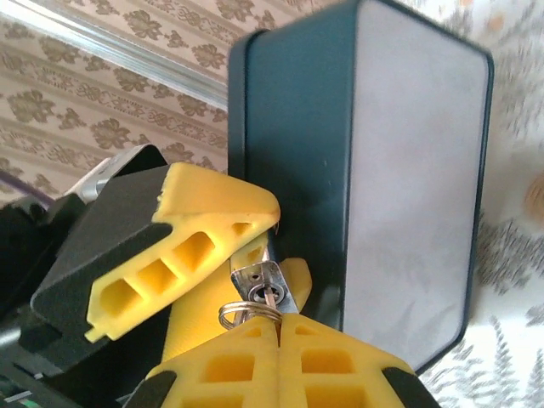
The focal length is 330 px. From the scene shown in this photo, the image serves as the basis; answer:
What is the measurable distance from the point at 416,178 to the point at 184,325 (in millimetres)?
111

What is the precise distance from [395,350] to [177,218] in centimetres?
12.1

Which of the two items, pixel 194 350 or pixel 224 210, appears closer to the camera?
pixel 194 350

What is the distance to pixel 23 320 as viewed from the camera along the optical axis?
83 mm

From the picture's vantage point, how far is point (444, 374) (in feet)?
0.728

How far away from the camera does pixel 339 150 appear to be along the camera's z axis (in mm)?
117

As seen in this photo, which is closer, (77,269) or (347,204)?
(77,269)

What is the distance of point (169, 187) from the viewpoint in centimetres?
10.1

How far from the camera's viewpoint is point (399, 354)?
0.154 m

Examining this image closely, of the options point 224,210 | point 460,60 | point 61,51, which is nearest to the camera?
point 224,210

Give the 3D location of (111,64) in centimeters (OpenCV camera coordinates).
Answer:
(-34.2, -29.3, 69.0)

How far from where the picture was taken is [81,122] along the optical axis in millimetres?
632

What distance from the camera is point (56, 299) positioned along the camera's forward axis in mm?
82

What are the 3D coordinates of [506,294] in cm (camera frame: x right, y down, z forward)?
(14.3, 5.6, 20.3)

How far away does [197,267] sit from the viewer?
0.098m

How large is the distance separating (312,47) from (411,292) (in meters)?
0.115

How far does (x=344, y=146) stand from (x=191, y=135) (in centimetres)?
66.4

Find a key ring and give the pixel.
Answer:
(247,314)
